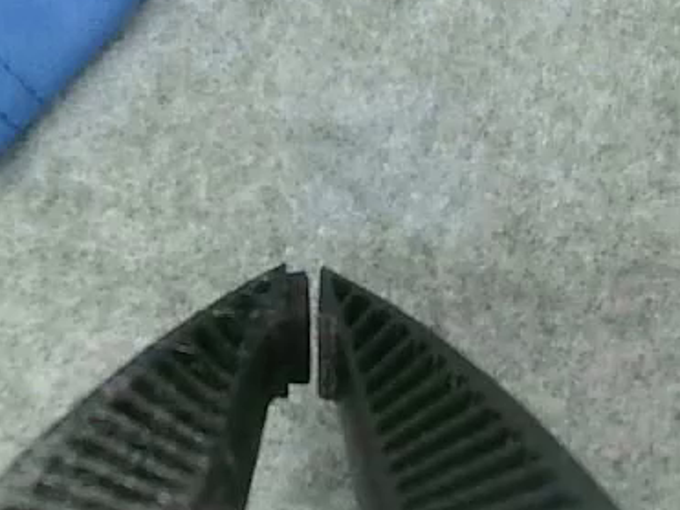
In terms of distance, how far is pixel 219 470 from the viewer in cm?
9.1

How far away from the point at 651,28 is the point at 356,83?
0.052 metres

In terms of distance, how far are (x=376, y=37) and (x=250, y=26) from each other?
22 mm

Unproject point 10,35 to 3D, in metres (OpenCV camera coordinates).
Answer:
(-0.053, -0.035, 0.134)

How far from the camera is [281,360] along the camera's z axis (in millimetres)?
118

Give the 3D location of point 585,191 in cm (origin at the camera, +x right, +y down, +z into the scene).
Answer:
(4.2, -1.1, 14.1)

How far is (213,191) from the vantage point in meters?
0.139

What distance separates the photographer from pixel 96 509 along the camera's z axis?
85mm

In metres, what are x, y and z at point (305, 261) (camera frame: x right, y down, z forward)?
(-0.006, 0.001, 0.139)

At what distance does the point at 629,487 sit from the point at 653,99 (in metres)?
0.065

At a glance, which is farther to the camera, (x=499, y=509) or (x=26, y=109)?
(x=26, y=109)

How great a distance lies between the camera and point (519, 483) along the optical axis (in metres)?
0.088

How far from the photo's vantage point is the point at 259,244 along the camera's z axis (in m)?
0.139

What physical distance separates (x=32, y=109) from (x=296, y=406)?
0.065 meters

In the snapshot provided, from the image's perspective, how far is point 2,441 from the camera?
13.9 centimetres

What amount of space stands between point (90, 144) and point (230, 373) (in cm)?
5.4

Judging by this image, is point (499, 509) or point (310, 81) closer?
point (499, 509)

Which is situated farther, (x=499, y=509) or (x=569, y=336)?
(x=569, y=336)

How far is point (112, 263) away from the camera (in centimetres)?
13.8

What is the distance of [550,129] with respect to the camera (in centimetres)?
14.1

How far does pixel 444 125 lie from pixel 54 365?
0.248 feet
